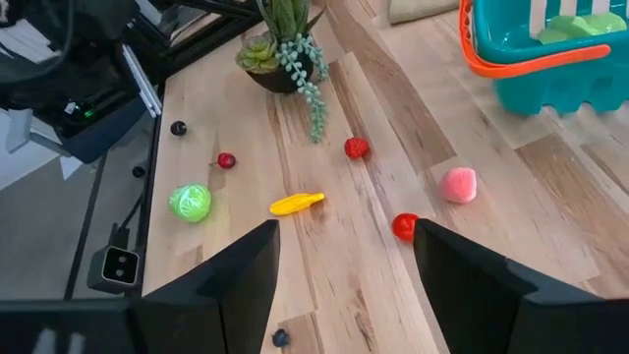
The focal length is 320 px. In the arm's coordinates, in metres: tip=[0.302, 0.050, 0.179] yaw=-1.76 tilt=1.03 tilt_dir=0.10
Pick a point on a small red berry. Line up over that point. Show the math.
Small red berry: at (357, 146)
Going straight down, the gripper lands at: (436, 326)
Offset right in the picture ≈ -0.044 m
Offset up in the picture ≈ 0.179 m
Picture right, in the arm's axes = (cos(yaw), sin(yaw)) = (cos(-1.76), sin(-1.76)) = (-0.188, -0.982)
Picture up, in the arm's axes = (-sin(yaw), cos(yaw)) = (0.982, -0.188)
Move = offset right × picture right + offset up × picture up = -0.044 × (-0.188, -0.982) + 0.179 × (0.982, -0.188) = (0.184, 0.010) m
Goal = tip + move = (0.302, 0.050) + (0.184, 0.010) = (0.486, 0.060) m
Distance to move = √(0.184² + 0.010²) = 0.184 m
Already lined up (within 0.02 m)? 0.184 ≥ 0.02, so no
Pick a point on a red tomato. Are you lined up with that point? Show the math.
Red tomato: at (403, 225)
Going straight down, the gripper lands at: (436, 326)
Offset right in the picture ≈ -0.009 m
Offset up in the picture ≈ 0.080 m
Picture right, in the arm's axes = (cos(yaw), sin(yaw)) = (cos(-1.76), sin(-1.76)) = (-0.188, -0.982)
Picture up, in the arm's axes = (-sin(yaw), cos(yaw)) = (0.982, -0.188)
Move = offset right × picture right + offset up × picture up = -0.009 × (-0.188, -0.982) + 0.080 × (0.982, -0.188) = (0.080, -0.006) m
Goal = tip + move = (0.302, 0.050) + (0.080, -0.006) = (0.382, 0.044) m
Distance to move = √(0.080² + (-0.006)²) = 0.080 m
Lined up (within 0.02 m)? 0.080 ≥ 0.02, so no
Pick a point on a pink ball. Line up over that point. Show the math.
Pink ball: at (457, 182)
Going straight down, the gripper lands at: (436, 326)
Offset right in the picture ≈ 0.043 m
Offset up in the picture ≈ 0.105 m
Picture right, in the arm's axes = (cos(yaw), sin(yaw)) = (cos(-1.76), sin(-1.76)) = (-0.188, -0.982)
Picture up, in the arm's axes = (-sin(yaw), cos(yaw)) = (0.982, -0.188)
Move = offset right × picture right + offset up × picture up = 0.043 × (-0.188, -0.982) + 0.105 × (0.982, -0.188) = (0.095, -0.062) m
Goal = tip + move = (0.302, 0.050) + (0.095, -0.062) = (0.397, -0.012) m
Distance to move = √(0.095² + (-0.062)²) = 0.113 m
Already lined up (within 0.02 m)? 0.113 ≥ 0.02, so no
